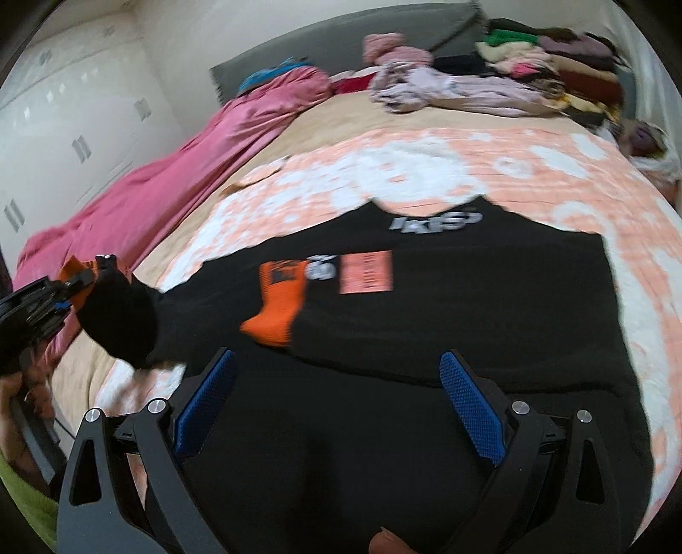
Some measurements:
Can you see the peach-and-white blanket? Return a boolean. True
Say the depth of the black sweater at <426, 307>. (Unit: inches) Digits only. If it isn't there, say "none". 7.8
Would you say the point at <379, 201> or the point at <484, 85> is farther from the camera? point at <484, 85>
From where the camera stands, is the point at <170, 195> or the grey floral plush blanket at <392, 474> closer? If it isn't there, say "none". none
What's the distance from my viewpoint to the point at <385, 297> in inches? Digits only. 8.6
